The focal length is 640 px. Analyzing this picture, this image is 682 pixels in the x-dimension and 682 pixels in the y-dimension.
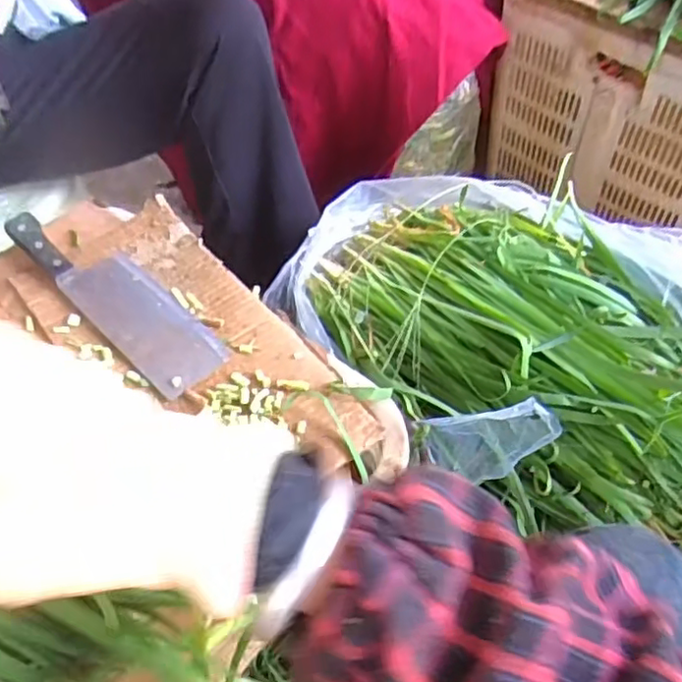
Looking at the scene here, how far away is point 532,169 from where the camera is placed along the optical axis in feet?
3.679

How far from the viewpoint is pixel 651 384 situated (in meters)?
0.540

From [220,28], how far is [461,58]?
1.048ft

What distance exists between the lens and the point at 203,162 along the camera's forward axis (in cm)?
81.4

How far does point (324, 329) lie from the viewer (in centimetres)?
66.9

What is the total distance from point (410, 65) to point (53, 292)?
53.6 centimetres

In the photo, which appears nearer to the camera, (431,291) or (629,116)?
(431,291)

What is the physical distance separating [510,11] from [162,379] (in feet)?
2.538

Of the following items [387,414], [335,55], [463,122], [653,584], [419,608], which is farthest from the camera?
[463,122]

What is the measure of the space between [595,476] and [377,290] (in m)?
0.286

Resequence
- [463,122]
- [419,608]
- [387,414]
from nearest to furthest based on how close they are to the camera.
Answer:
[419,608] < [387,414] < [463,122]

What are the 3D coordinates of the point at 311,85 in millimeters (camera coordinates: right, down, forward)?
(-37, -329, 975)

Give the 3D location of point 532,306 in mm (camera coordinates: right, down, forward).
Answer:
(186, -26, 634)

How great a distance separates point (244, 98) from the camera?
783mm

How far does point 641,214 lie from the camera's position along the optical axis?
1.005 metres

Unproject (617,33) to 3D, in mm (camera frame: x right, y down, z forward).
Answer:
(341, -357, 876)

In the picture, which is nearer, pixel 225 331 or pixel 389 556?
pixel 389 556

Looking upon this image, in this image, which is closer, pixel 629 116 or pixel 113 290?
pixel 113 290

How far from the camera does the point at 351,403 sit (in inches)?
20.99

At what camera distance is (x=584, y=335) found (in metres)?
0.602

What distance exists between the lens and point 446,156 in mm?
1060

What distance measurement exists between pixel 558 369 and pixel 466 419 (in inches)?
4.55

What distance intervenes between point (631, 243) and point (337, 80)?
0.470 m
